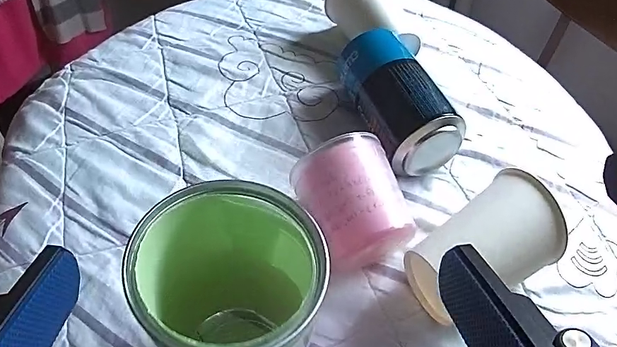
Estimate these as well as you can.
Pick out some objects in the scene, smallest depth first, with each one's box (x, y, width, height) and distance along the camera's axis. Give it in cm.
white paper cup: [404, 168, 164, 158], 20.7 cm
pink cup: [290, 132, 126, 139], 24.8 cm
blue black can: [338, 28, 128, 148], 27.8 cm

